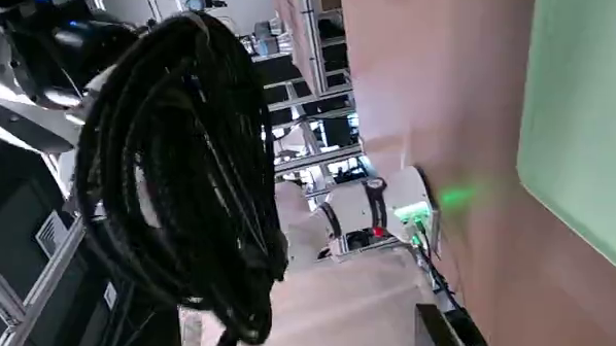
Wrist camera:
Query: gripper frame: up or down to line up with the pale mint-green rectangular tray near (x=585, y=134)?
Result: Up
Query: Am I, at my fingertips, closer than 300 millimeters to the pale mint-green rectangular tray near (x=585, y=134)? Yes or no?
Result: No
